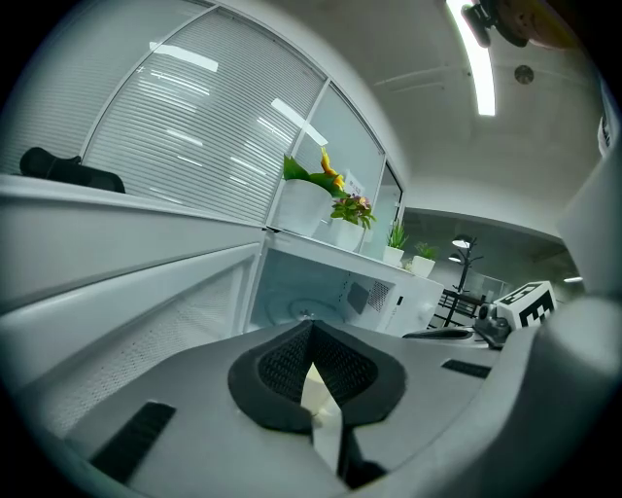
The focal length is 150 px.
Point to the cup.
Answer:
(316, 394)

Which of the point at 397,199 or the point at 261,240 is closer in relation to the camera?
the point at 261,240

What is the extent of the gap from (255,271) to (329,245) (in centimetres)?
13.4

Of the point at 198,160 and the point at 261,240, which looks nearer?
the point at 261,240

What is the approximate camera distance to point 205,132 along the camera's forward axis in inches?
20.64

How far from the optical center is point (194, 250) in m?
0.062

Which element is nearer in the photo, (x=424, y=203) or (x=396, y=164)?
(x=396, y=164)

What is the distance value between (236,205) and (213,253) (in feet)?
2.565

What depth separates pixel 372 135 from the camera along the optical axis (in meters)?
1.314

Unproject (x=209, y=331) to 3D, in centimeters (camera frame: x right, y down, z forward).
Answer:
(-10.5, 8.5, 12.1)

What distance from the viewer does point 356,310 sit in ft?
1.332

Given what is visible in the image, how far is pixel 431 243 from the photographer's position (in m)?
2.696

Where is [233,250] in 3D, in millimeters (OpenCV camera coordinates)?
(-64, 1, 112)

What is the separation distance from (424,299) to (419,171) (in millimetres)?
2880

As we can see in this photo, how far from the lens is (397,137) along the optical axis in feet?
5.426

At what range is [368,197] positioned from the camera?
1465mm

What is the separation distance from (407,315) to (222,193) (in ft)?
2.987

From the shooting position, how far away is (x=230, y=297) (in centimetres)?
16.9
